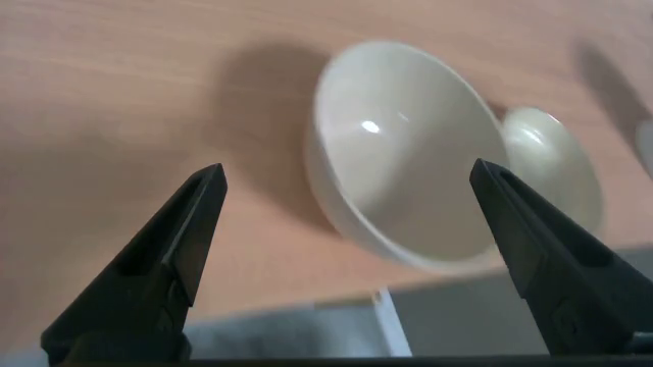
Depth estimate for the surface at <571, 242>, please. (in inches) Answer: 3.4 in
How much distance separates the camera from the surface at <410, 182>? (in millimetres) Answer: 240 mm
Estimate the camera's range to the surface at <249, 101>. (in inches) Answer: 8.6 in
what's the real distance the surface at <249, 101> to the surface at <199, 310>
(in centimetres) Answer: 13.0 cm
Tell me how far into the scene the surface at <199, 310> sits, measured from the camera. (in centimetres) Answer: 15.9 cm
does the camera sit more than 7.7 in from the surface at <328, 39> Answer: yes
